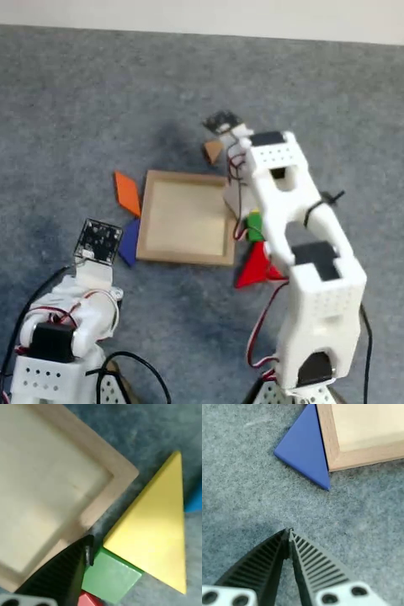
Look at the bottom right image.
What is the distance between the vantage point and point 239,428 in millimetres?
141

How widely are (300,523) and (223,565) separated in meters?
0.063

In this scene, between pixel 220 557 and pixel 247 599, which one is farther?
pixel 220 557

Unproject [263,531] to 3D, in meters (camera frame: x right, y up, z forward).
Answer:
(-0.028, -0.019, 0.134)

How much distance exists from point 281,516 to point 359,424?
85mm

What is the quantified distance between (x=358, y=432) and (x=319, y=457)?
0.033 metres

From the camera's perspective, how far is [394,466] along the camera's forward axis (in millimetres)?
132

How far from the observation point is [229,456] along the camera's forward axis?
0.460 feet

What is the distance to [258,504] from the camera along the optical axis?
136mm

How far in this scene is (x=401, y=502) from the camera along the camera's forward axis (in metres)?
0.129

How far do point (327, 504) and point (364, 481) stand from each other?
2.9 cm

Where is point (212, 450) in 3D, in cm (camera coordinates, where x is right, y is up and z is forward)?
(-6.7, 4.1, 14.1)

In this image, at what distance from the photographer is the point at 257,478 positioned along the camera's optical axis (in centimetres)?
13.8

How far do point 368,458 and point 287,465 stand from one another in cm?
5.5

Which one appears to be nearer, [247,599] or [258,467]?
[247,599]

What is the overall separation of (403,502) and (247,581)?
0.354 feet

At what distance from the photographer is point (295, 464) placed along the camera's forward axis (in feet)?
0.417

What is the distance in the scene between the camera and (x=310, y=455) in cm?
12.7

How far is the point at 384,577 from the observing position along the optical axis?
125 millimetres

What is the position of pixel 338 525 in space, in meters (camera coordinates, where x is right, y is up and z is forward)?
(0.024, -0.014, 0.130)
